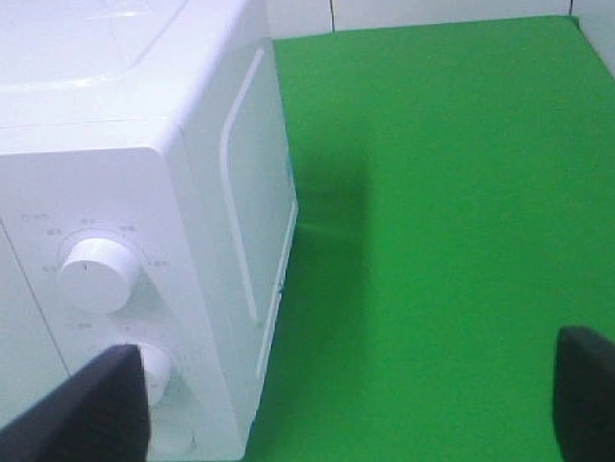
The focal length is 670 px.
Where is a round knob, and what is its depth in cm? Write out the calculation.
Pixel: (98, 274)
Opposite edges: (66, 259), (131, 292)
Size in pixels = sqrt((131 - 66)**2 + (292 - 259)**2) = 73 px
Physical size ~ 3.5 cm
Depth = focal length * physical size / size in pixels = 670 * 3.5 / 73 = 32.1 cm
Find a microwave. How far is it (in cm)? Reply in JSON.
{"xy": [104, 191], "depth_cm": 32.4}
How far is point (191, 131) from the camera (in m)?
0.334
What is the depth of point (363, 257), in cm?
59.9
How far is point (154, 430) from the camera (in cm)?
42.0
